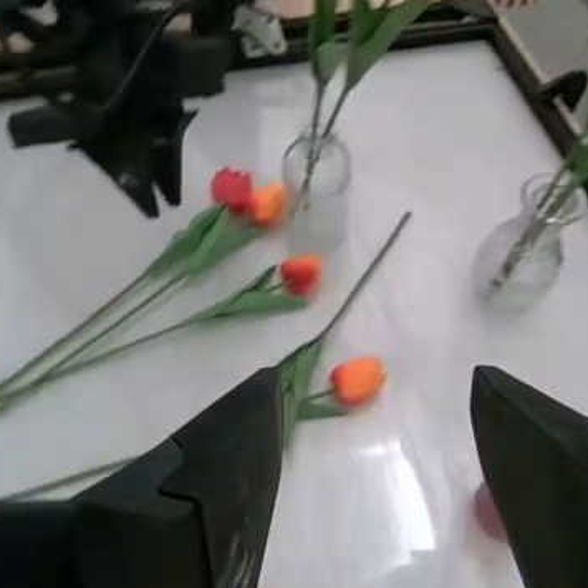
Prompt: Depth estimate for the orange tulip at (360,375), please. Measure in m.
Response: 0.44 m.

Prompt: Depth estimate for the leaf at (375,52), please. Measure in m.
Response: 0.35 m.

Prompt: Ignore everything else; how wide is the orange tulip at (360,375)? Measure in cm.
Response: 5 cm.

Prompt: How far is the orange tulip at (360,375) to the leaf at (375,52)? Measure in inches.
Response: 10 in.

